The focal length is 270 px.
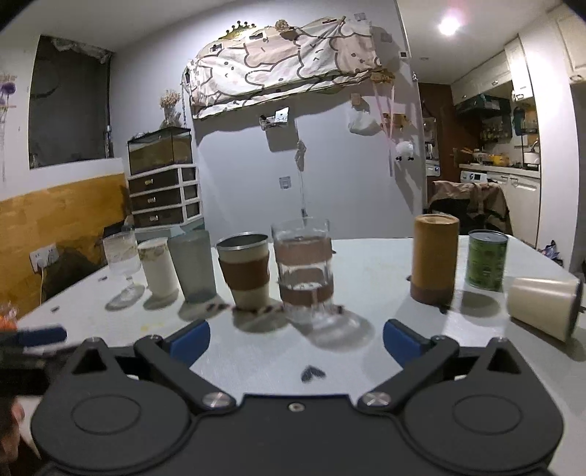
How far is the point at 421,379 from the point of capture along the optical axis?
6.3cm

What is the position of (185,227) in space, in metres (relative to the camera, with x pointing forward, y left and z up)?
(1.193, 0.531, 0.125)

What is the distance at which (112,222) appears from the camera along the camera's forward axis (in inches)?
50.79

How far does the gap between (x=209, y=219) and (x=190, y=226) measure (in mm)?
152

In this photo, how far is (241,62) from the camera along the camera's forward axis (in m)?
1.053

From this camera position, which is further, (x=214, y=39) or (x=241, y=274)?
(x=214, y=39)

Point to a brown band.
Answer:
(306,296)

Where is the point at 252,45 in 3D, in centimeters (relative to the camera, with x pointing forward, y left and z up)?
(102.1, 23.0, 101.0)

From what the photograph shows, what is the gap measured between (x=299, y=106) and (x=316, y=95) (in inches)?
3.71

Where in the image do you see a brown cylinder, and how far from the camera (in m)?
[435,259], 0.330 m

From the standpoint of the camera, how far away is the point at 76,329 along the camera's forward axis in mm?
342

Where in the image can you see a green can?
(487,259)

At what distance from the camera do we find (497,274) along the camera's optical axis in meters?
0.342

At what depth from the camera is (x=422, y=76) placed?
238.1cm

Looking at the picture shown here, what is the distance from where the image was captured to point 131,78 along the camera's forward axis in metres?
1.158

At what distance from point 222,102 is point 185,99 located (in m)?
0.253

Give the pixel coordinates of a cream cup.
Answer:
(544, 305)

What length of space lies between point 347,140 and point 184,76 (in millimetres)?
926

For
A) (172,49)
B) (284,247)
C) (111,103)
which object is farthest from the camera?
(111,103)

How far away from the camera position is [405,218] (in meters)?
1.193

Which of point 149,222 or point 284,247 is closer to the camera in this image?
point 284,247
